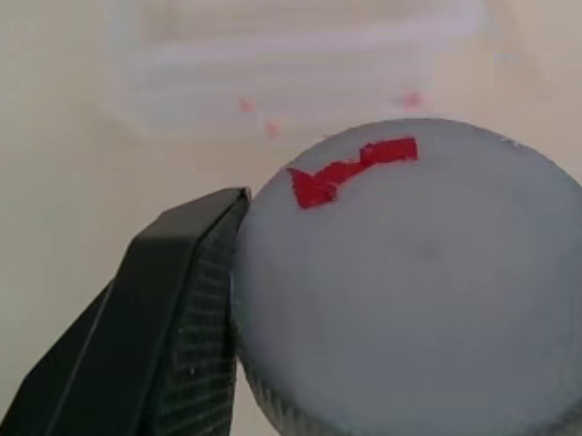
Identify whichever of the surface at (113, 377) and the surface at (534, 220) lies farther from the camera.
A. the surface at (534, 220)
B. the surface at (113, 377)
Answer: A
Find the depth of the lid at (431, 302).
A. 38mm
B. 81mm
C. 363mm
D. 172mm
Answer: B
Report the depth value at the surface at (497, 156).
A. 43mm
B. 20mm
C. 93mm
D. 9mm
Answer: C
